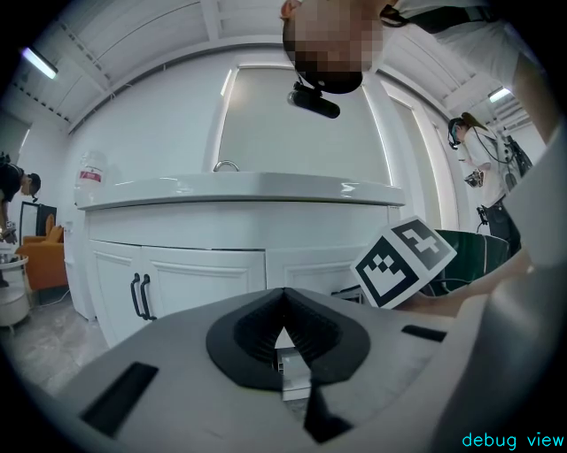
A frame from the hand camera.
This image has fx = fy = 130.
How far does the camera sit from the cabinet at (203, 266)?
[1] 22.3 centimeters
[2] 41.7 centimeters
1
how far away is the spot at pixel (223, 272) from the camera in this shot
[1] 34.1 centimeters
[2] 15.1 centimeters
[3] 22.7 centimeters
3
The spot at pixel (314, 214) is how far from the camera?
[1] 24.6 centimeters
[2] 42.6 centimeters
1
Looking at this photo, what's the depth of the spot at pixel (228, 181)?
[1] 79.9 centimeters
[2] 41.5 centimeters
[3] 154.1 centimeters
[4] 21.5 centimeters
4
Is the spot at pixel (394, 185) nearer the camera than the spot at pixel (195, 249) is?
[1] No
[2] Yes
1
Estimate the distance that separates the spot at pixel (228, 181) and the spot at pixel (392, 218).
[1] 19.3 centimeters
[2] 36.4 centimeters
2
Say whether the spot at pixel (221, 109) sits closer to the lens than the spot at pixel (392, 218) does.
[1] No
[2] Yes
1
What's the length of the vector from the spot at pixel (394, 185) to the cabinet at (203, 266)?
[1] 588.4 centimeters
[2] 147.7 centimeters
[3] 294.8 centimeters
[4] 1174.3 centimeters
2
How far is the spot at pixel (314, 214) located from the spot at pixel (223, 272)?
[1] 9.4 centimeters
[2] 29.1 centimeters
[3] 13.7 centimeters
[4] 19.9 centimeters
4
